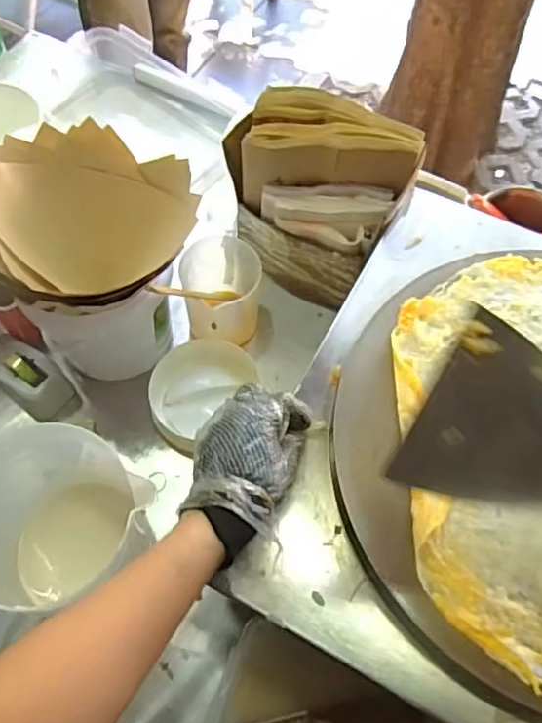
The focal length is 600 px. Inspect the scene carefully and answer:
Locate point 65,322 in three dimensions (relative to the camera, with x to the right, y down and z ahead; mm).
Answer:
(-221, -42, 638)

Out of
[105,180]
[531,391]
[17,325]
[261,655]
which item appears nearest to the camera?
[531,391]

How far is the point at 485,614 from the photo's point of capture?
1.391 ft

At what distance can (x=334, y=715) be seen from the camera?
0.561 meters

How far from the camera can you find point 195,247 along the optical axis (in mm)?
700

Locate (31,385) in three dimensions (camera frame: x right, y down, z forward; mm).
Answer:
(-268, 27, 666)

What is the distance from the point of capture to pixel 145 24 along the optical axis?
1275 mm

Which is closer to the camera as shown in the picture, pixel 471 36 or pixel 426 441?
pixel 426 441

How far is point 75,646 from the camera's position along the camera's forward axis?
1.082ft

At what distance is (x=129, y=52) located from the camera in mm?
923

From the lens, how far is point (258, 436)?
0.436m

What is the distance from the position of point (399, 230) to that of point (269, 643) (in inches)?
17.14

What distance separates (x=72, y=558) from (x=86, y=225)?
35.3 cm

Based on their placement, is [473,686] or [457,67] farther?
[457,67]

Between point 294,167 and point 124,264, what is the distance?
0.725 ft

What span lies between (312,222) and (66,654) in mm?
502

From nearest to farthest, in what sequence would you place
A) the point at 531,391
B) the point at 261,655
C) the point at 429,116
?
the point at 531,391
the point at 261,655
the point at 429,116

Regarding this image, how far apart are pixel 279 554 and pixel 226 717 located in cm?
21.3

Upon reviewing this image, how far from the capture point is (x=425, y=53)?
6.221 feet

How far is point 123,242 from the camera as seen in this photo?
67.3cm

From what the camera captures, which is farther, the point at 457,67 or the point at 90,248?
the point at 457,67

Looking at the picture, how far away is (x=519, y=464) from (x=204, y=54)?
2783 mm

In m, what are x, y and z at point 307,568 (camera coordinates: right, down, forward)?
(0.028, 0.160, 0.464)
